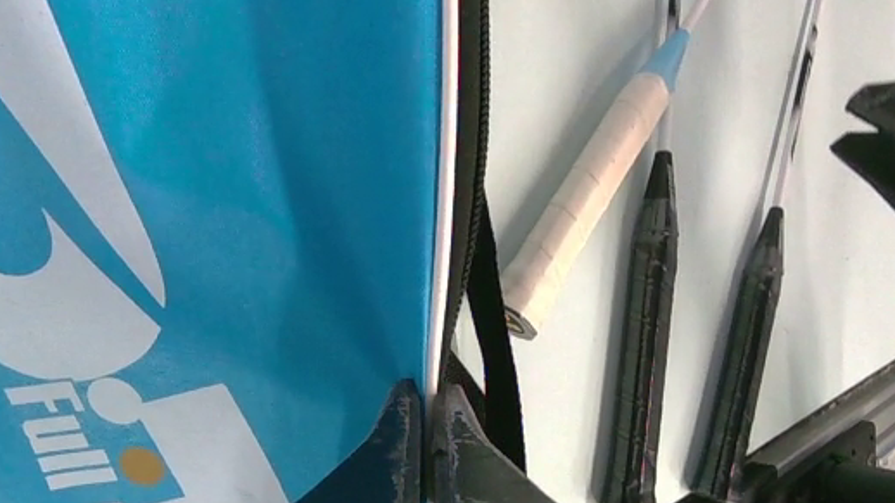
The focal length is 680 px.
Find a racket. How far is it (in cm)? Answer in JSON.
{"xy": [534, 275], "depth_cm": 31.9}
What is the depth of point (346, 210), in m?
0.153
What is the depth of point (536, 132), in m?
0.340
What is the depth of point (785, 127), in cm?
49.5
